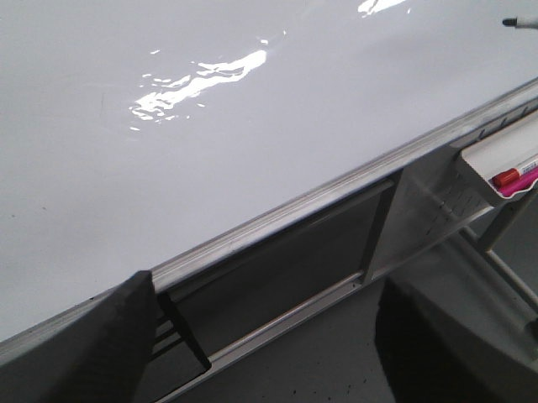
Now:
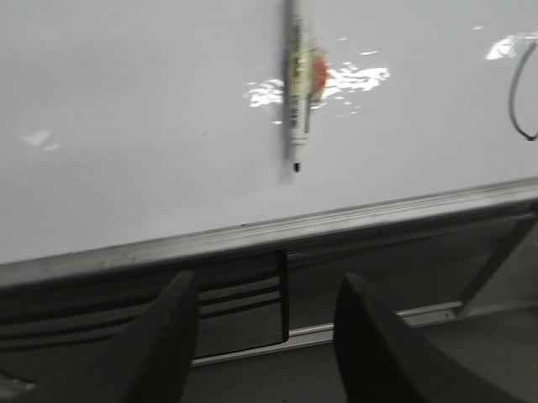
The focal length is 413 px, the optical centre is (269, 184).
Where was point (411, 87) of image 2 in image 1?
[227, 106]
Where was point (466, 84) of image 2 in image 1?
[280, 90]
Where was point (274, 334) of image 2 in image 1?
[193, 369]
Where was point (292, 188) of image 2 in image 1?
[134, 242]
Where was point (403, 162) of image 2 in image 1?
[243, 181]
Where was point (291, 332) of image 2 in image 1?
[213, 357]
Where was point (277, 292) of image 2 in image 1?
[176, 333]
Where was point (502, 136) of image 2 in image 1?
[329, 130]
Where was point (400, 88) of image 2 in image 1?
[216, 110]
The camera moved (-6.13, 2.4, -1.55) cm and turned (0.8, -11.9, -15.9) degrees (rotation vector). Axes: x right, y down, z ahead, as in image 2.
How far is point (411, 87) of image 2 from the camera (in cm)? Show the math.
In image 1: (227, 106)
Lens distortion: small
Corrected for the turn = (227, 106) rotated by (-0.8, 11.9, 15.9) degrees = (334, 115)
Disparity in x = 334 − 411 = -77 px
Pixels from centre = 334 − 269 = 65 px
Depth = (focal length × move right − pixels from centre × move ahead) / disparity = (413 × (-6.13) − 65 × (-1.55)) / (-77) = (-2531.69 − (-100.75)) / (-77) = -2430.94 / (-77) = 31.6 cm
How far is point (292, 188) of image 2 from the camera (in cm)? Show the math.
In image 1: (134, 242)
Lens distortion: small
Corrected for the turn = (134, 242) rotated by (-0.8, 11.9, 15.9) degrees = (212, 219)
Disparity in x = 212 − 292 = -80 px
Pixels from centre = 212 − 269 = -57 px
Depth = (focal length × move right − pixels from centre × move ahead) / disparity = (413 × (-6.13) − (-57) × (-1.55)) / (-80) = (-2531.69 − 88.35) / (-80) = -2620.04 / (-80) = 32.8 cm
